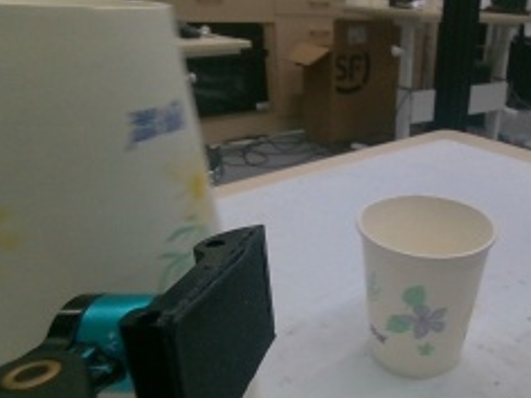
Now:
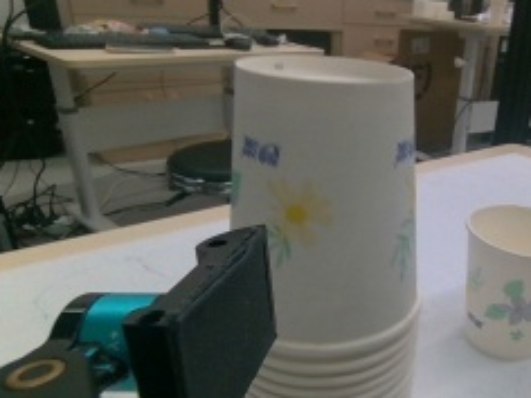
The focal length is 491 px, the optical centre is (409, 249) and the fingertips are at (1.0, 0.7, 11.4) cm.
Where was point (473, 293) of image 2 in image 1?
[372, 302]
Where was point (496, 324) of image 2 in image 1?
[400, 338]
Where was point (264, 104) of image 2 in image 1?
out of view
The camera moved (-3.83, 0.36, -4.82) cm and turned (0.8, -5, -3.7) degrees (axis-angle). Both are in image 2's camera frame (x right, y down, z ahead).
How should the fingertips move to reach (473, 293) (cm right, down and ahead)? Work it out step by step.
Match in image 1: (372, 302)
Lens distortion: small
Corrected for the turn = (372, 302) rotated by (-0.8, 5, 3.7) degrees = (411, 308)
Disparity in x = 411 - 473 = -62 px
Pixels from centre = 411 - 409 = 2 px
Depth = (focal length · move right - pixels from centre · move ahead) / disparity = (491 · (-3.83) - 2 · (-4.82)) / (-62) = (-1880.53 - (-9.64)) / (-62) = -1870.89 / (-62) = 30.2 cm
Right of the camera = (x - centre x) · depth / focal length = (473 - 409) · 30.2 / 491 = 3.9 cm
Down from the camera = (y - centre y) · depth / focal length = (293 - 249) · 30.2 / 491 = 2.7 cm
From the fingertips = (right, down, depth) - fingertips = (3.9, 2.7, 30.2) - (1.0, 0.7, 11.4) = (2.9, 2.0, 18.8) cm
Between the fingers? no
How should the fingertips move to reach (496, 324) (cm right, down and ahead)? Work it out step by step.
Match in image 1: (400, 338)
Lens distortion: small
Corrected for the turn = (400, 338) rotated by (-0.8, 5, 3.7) degrees = (437, 346)
Disparity in x = 437 - 496 = -59 px
Pixels from centre = 437 - 409 = 28 px
Depth = (focal length · move right - pixels from centre · move ahead) / disparity = (491 · (-3.83) - 28 · (-4.82)) / (-59) = (-1880.53 - (-134.96)) / (-59) = -1745.57 / (-59) = 29.6 cm
Right of the camera = (x - centre x) · depth / focal length = (496 - 409) · 29.6 / 491 = 5.2 cm
Down from the camera = (y - centre y) · depth / focal length = (324 - 249) · 29.6 / 491 = 4.5 cm
From the fingertips = (right, down, depth) - fingertips = (5.2, 4.5, 29.6) - (1.0, 0.7, 11.4) = (4.2, 3.8, 18.2) cm
Between the fingers? no
